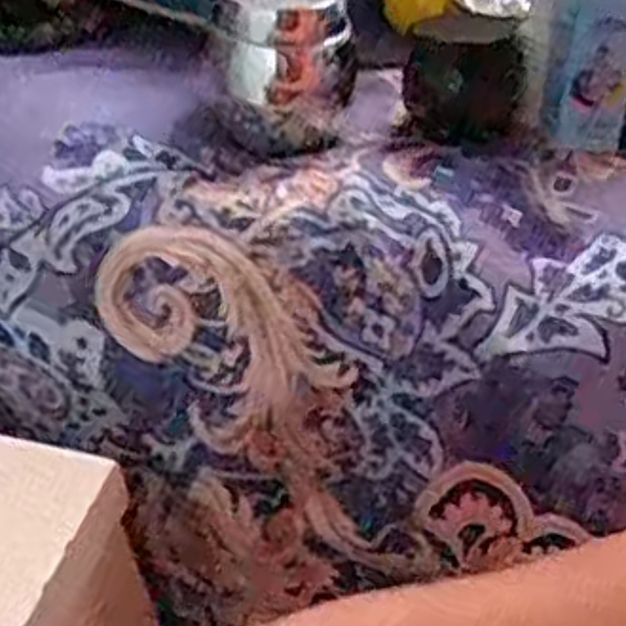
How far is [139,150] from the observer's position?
1.683ft

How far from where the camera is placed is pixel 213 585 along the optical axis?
1.683 ft

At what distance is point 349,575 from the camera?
1.619ft

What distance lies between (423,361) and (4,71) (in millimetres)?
258

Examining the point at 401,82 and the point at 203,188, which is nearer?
the point at 203,188

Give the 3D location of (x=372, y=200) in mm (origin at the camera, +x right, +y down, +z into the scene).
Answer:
(25, -46, 477)

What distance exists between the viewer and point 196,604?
522mm

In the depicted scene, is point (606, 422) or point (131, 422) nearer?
point (606, 422)

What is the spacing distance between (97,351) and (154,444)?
1.78 inches

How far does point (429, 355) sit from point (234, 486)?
102 mm

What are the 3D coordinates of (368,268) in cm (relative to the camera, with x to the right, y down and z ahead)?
(2.2, -1.8, 45.8)

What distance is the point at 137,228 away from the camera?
1.577 feet

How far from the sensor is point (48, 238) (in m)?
0.485

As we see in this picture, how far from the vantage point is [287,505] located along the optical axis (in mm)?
481

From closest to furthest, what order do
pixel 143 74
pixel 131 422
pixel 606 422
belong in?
pixel 606 422
pixel 131 422
pixel 143 74

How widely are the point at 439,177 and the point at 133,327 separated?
14.3 centimetres

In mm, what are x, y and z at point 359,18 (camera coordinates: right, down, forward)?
(24, -151, 597)

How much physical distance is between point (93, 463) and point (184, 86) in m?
0.181

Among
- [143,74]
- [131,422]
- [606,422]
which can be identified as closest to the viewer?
[606,422]

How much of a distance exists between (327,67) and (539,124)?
10.1 cm

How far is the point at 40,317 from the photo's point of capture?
1.579ft

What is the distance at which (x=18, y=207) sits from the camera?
49.5cm

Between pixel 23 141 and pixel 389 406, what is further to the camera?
pixel 23 141
